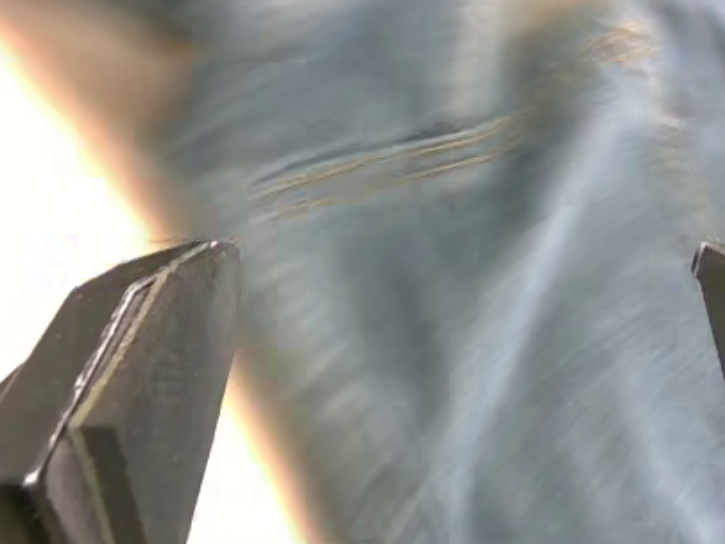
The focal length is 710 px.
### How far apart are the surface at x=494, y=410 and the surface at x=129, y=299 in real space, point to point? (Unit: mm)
132 millimeters.

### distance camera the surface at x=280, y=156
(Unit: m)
0.21 meters.

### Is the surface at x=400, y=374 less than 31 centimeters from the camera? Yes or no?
Yes.

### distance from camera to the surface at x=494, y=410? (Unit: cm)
19 centimeters.

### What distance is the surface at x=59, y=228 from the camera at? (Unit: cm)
20 centimeters.

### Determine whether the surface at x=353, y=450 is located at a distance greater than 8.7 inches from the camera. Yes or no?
No.

